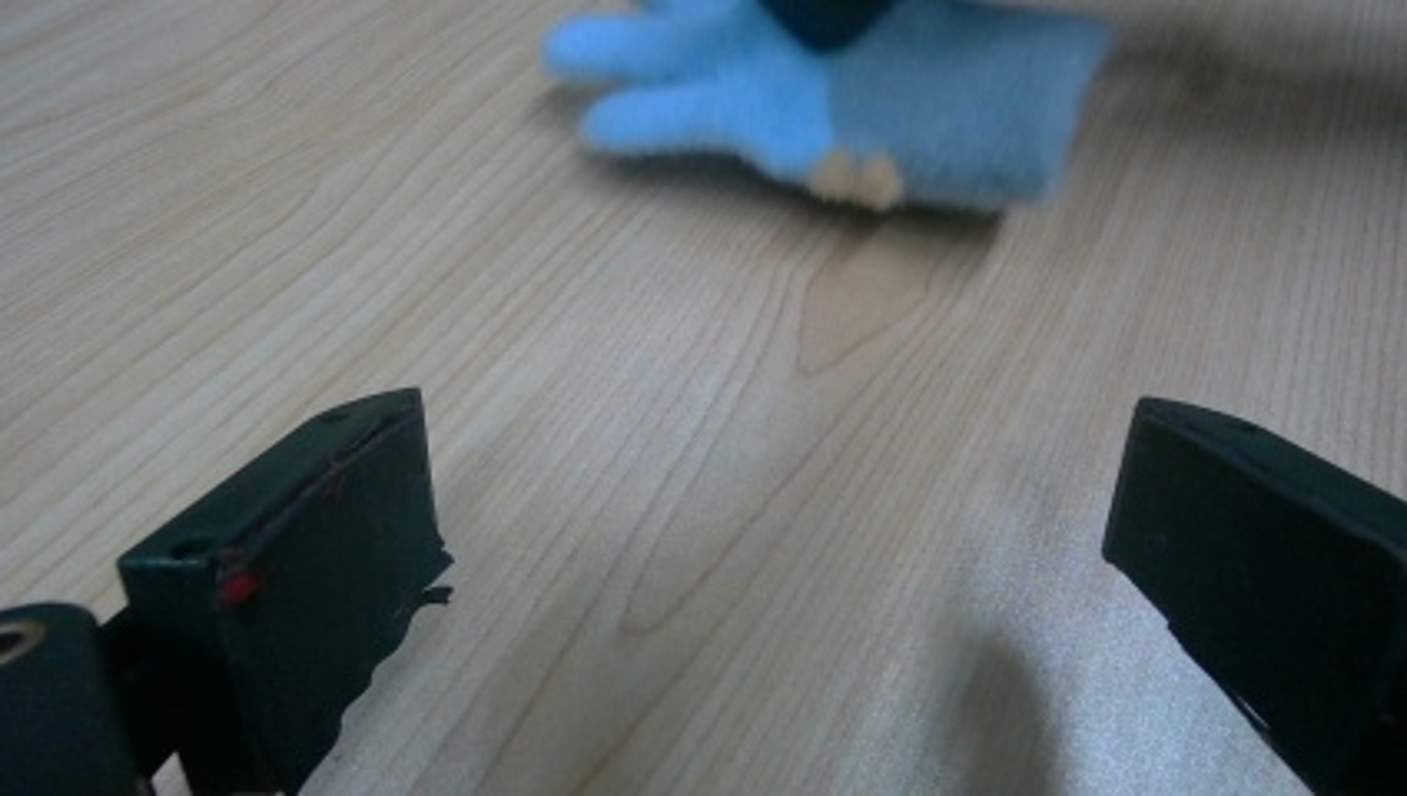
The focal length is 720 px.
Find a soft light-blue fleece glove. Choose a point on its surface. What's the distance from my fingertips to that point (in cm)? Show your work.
Where the fingertips would meet: at (764, 446), depth ≈ 11.4 cm
Soft light-blue fleece glove: at (864, 87), depth ≈ 15.5 cm
Forward = object depth - fingertip depth = 15.5 - 11.4 = 4.1 cm
Right of the fingertips ≈ 2.5 cm
Down from the fingertips ≈ -7.5 cm
Straight-line distance = √(forward² + right² + down²) = √(4.1² + 2.5² + (-7.5)²) = 8.9 cm
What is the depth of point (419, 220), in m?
0.169
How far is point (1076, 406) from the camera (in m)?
0.134
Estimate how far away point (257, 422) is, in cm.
13.7
